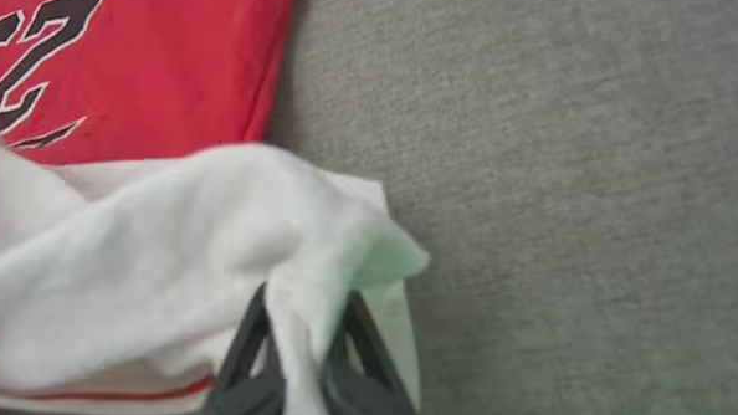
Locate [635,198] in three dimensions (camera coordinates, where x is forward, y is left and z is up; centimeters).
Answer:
(12.9, -5.4, 0.2)

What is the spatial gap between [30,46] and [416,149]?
190mm

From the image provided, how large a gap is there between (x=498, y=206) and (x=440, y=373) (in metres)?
0.039

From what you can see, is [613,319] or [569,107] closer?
[613,319]

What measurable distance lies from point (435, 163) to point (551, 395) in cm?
5.9

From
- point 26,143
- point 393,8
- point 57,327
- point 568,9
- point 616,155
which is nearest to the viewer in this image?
point 57,327

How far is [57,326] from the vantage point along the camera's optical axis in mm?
114

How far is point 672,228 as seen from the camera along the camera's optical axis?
0.124 m

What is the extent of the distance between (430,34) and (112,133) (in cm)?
10.1

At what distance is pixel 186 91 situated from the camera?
0.603 feet

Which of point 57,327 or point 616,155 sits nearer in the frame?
point 57,327

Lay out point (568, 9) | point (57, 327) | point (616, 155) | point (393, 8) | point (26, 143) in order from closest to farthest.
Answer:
point (57, 327)
point (616, 155)
point (568, 9)
point (393, 8)
point (26, 143)

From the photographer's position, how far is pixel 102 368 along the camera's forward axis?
117 mm

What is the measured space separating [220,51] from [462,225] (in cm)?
9.8

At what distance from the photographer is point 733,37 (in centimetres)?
14.0

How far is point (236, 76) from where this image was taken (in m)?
0.177

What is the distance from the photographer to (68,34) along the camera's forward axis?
23.7cm

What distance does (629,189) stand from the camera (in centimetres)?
13.0

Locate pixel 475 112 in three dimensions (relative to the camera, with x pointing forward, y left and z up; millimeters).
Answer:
(151, -25, 23)

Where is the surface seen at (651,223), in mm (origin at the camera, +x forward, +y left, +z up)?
(126, -55, -3)

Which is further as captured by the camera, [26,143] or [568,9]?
[26,143]

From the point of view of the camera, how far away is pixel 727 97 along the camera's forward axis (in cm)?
13.3

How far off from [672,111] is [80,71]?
191mm
